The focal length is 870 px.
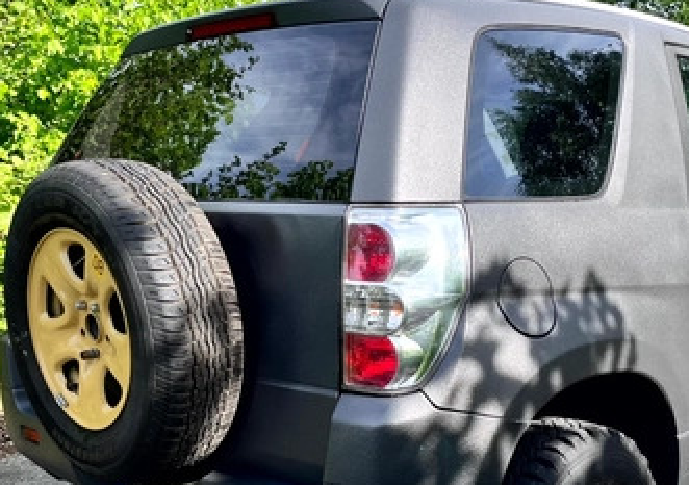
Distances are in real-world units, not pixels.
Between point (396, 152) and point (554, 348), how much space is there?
0.62 m

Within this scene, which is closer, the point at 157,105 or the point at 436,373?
the point at 436,373

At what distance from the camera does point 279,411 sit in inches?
84.0

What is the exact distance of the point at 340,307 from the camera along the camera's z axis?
202 centimetres

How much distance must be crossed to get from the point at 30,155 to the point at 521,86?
371cm

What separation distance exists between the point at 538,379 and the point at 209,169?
3.58 ft

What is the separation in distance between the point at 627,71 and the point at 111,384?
5.71ft

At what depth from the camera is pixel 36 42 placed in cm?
541

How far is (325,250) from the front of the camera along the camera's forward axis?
6.76ft

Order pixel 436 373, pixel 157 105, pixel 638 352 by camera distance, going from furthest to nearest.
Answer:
pixel 157 105 → pixel 638 352 → pixel 436 373

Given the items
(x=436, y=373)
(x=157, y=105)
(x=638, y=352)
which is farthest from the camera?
(x=157, y=105)

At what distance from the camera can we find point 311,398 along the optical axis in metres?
2.07

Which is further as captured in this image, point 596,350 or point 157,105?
point 157,105

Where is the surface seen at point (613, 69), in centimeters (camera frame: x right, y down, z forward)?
(81, -52, 260)

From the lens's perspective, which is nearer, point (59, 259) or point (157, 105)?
point (59, 259)

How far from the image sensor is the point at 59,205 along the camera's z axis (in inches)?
88.9

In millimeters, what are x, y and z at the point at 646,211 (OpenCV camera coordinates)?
(886, -94, 2482)

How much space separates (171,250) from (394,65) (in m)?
0.69

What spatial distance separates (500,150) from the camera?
224cm

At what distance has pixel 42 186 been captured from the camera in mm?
2337

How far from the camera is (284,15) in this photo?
2.43 m

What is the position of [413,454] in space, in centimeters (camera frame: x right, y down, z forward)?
(15, 48, 190)

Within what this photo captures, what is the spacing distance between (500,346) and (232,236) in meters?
0.75
